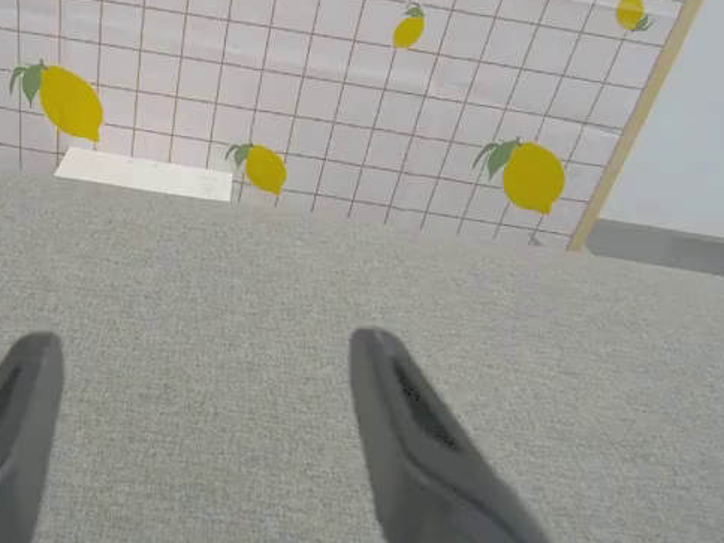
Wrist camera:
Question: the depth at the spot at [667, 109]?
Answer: About 47.0 inches.

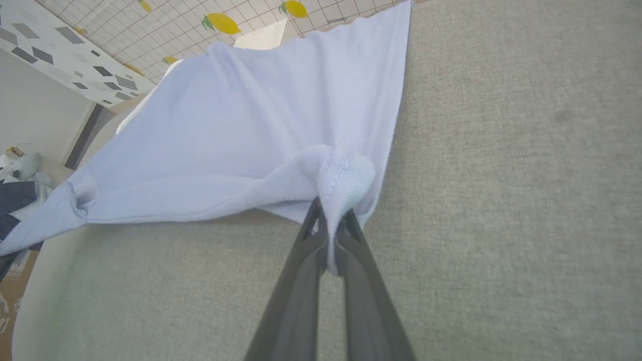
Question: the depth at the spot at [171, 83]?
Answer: About 13.4 inches.

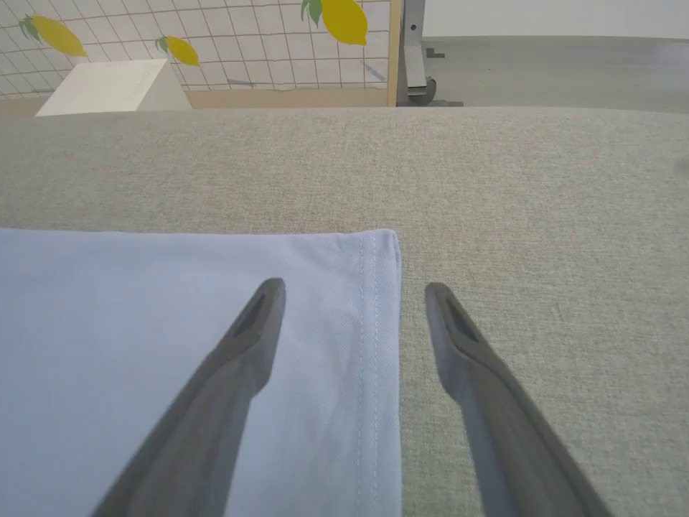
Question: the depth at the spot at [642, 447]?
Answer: About 5.3 inches.

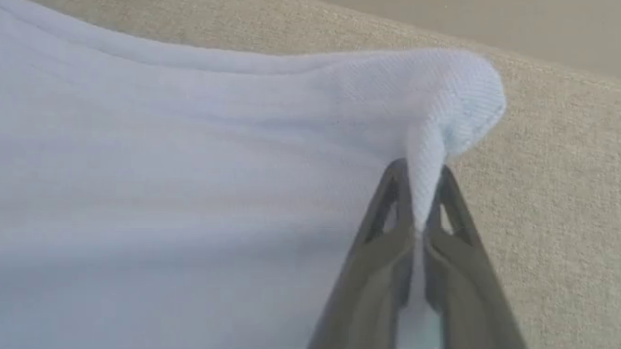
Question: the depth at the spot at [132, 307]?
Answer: About 8.3 inches.

